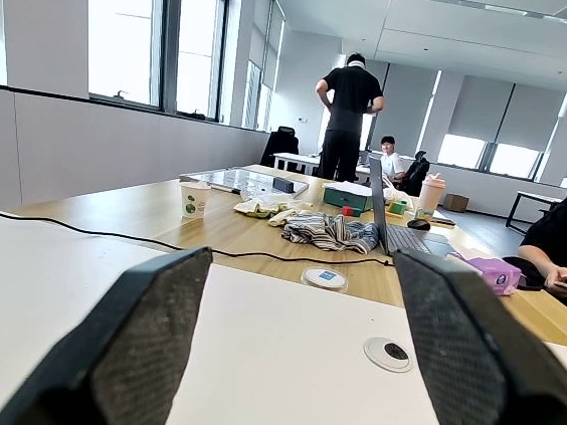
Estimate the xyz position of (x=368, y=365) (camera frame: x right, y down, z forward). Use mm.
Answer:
(94, 170, 327)

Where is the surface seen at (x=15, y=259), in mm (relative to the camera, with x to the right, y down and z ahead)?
(-369, 66, 433)

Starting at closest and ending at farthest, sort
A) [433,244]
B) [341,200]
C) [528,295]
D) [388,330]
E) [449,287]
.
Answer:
[449,287] → [388,330] → [528,295] → [433,244] → [341,200]

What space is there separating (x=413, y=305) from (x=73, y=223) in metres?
0.665

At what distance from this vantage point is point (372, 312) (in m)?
0.433

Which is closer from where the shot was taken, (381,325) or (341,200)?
(381,325)

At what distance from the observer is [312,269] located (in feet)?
1.861

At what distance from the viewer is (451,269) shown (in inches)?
2.74

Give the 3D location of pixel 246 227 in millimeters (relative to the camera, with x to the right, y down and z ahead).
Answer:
(-91, 39, 766)

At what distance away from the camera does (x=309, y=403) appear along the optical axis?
0.269m

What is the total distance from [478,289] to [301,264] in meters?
0.537

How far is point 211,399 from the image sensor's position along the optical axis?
0.853 ft

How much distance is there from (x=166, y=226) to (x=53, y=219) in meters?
0.194

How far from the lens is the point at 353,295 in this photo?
50.6 centimetres

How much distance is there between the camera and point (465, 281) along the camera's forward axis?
0.065 meters

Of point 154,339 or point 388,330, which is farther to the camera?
point 388,330

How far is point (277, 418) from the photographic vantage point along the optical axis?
250mm

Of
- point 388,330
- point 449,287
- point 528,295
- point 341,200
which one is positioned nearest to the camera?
point 449,287

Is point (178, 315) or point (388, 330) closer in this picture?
point (178, 315)

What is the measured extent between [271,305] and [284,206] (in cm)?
55.0

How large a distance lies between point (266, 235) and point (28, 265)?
432 millimetres

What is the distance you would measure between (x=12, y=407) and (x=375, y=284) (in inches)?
22.47

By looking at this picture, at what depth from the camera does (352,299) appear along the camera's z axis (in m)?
0.460
